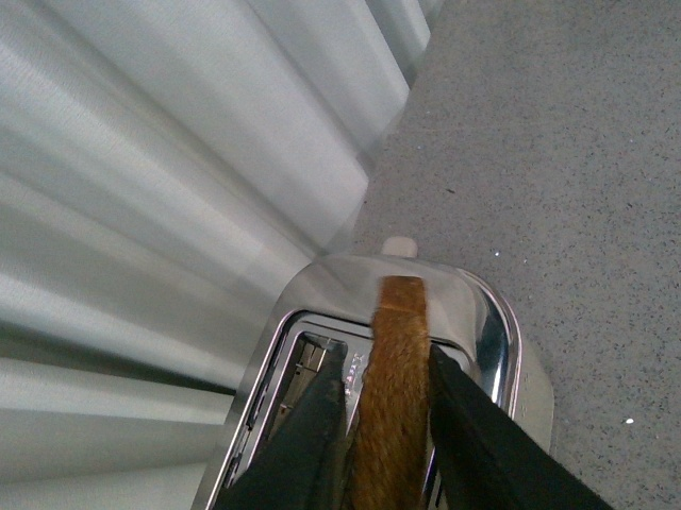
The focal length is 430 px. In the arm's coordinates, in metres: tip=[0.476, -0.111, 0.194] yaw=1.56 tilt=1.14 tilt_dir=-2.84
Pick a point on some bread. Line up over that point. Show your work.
Bread: pixel (393, 394)
Where the gripper would land: (374, 354)
Gap right in the image ≈ 0.006 m
Gap up in the image ≈ -0.011 m
Image right, in the arm's axes = (cos(yaw), sin(yaw)) = (cos(1.56), sin(1.56)) = (0.011, 1.000)
Image up, in the arm's axes = (-sin(yaw), cos(yaw)) = (-1.000, 0.011)
Move = gap right × image right + gap up × image up = 0.006 × (0.011, 1.000) + (-0.011) × (-1.000, 0.011) = (0.011, 0.006) m
Goal = tip + move = (0.476, -0.111) + (0.011, 0.006) = (0.487, -0.105) m
Length of the move = √(0.011² + 0.006²) = 0.013 m
Lined up before moving (within 0.02 m)? 0.013 < 0.02, so yes
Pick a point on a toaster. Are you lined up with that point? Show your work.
Toaster: pixel (484, 330)
Where the gripper would land: (374, 354)
Gap right in the image ≈ 0.001 m
Gap up in the image ≈ 0.039 m
Image right, in the arm's axes = (cos(yaw), sin(yaw)) = (cos(1.56), sin(1.56)) = (0.011, 1.000)
Image up, in the arm's axes = (-sin(yaw), cos(yaw)) = (-1.000, 0.011)
Move = gap right × image right + gap up × image up = 0.001 × (0.011, 1.000) + 0.039 × (-1.000, 0.011) = (-0.039, 0.001) m
Goal = tip + move = (0.476, -0.111) + (-0.039, 0.001) = (0.437, -0.110) m
Length of the move = √((-0.039)² + 0.001²) = 0.039 m
Lined up (within 0.02 m)? 0.039 ≥ 0.02, so no
